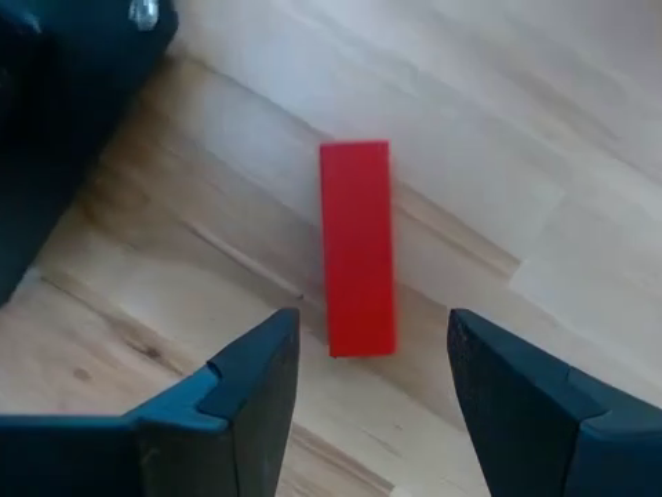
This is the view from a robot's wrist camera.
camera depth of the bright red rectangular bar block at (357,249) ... 0.156 metres
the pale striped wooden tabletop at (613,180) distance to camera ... 0.168 metres
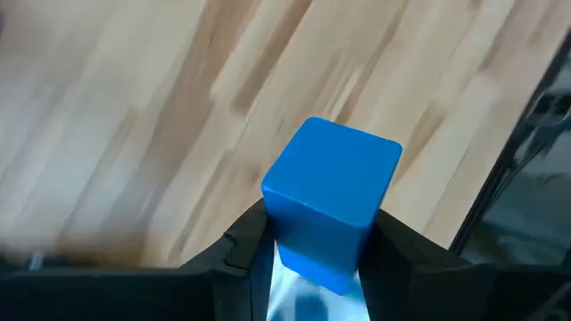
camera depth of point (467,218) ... 0.386 metres
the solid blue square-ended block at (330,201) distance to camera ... 0.072 metres
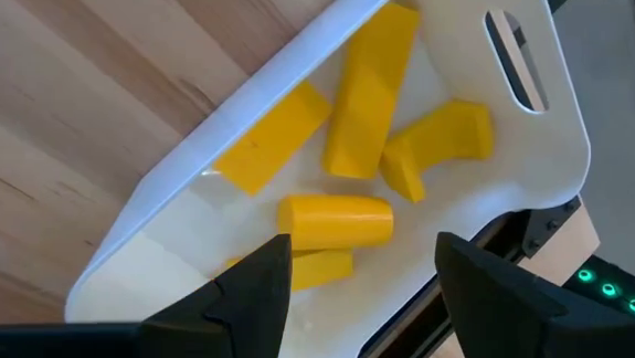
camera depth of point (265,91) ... 0.129 metres
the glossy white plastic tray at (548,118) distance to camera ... 0.168 metres
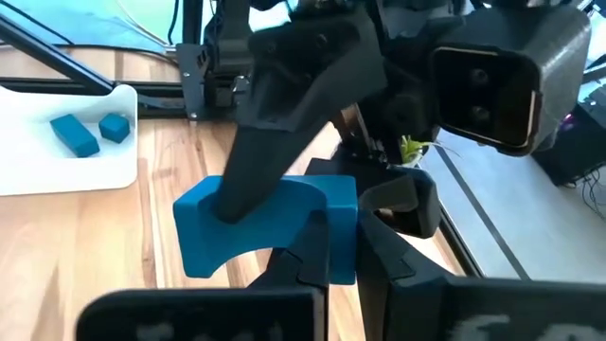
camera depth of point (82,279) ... 0.365 metres
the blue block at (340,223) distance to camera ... 0.097 metres
